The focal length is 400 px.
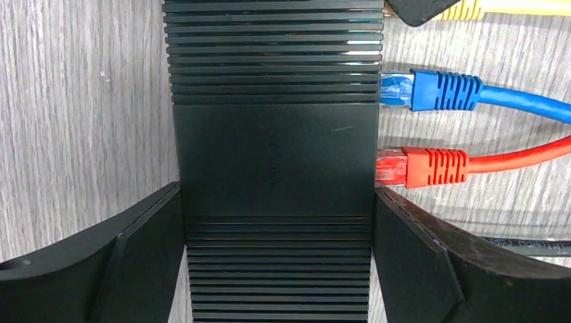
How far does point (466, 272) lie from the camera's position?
0.231 feet

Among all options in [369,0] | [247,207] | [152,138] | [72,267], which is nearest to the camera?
[72,267]

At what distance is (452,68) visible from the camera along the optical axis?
143 millimetres

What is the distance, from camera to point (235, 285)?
0.143m

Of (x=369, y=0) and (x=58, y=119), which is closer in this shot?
(x=369, y=0)

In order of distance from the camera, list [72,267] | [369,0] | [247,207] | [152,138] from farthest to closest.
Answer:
[152,138]
[247,207]
[369,0]
[72,267]

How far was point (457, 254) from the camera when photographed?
0.079 m

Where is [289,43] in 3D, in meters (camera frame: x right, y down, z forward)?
(0.001, -0.035, 0.117)

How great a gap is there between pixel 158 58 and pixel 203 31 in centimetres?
3.7

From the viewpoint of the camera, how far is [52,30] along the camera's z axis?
142 millimetres

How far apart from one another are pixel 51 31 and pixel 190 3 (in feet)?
0.213

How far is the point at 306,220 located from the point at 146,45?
8.5 centimetres

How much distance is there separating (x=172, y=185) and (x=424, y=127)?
9.4 cm

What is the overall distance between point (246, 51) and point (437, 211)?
10.1cm

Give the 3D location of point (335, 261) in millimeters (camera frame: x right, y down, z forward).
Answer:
(17, 34, 139)

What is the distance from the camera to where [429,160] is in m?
0.141

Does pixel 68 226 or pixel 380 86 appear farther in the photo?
pixel 68 226

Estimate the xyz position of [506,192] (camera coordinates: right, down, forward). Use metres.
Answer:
(0.088, 0.012, 0.159)

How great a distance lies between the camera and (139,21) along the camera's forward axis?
0.461ft

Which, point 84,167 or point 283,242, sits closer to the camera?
point 283,242

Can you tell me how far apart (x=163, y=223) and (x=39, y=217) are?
8.3 cm

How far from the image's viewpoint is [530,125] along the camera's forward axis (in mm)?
150

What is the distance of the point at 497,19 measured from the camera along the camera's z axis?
13.7 centimetres
